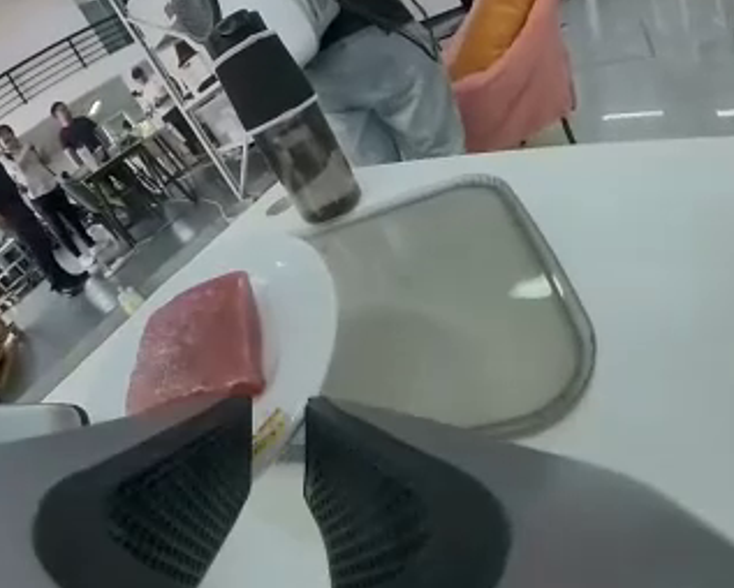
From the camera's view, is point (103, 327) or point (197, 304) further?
point (103, 327)

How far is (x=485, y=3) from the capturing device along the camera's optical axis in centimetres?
107.7

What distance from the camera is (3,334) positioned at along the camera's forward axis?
80.65 inches

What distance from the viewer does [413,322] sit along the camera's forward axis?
0.839ft

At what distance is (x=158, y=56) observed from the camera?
157.4 cm

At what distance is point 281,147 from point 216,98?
1.796 m

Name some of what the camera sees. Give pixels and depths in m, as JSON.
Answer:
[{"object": "plate", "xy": [297, 311], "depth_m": 0.136}, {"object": "tray", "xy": [457, 302], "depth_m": 0.253}, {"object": "meat", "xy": [200, 341], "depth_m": 0.132}]

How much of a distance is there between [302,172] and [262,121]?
0.073 meters

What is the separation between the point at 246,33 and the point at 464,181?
0.268m

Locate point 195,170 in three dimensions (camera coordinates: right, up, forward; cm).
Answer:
(-182.6, 131.6, 330.1)

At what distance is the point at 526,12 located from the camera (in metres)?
1.002

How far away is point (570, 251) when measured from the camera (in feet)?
0.793

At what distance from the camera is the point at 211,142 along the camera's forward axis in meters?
1.999

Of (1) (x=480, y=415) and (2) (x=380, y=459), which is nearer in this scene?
(2) (x=380, y=459)

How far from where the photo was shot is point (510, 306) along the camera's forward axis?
0.232 metres

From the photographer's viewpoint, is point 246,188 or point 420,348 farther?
point 246,188

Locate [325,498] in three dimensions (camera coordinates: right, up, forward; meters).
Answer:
(-0.011, -0.064, 0.106)

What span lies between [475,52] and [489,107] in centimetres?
22.7
